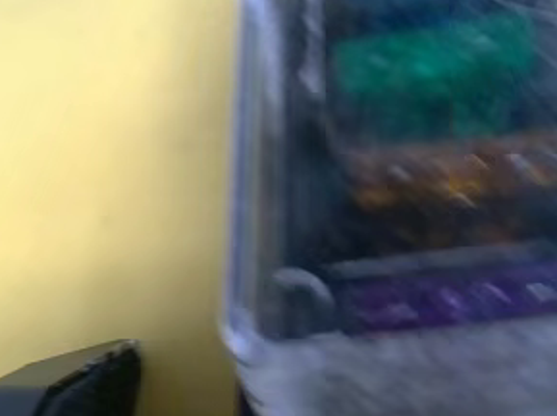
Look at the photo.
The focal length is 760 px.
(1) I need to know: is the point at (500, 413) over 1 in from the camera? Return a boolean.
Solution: true
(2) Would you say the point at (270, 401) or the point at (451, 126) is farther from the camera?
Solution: the point at (451, 126)
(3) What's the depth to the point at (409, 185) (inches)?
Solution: about 3.3 in
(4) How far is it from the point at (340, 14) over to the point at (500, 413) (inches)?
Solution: about 2.2 in
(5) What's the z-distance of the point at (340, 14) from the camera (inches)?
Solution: about 3.9 in
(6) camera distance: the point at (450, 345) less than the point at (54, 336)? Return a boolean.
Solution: true
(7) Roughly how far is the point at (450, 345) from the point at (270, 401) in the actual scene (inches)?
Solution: about 0.7 in
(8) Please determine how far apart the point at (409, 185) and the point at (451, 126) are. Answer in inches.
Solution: about 0.4 in
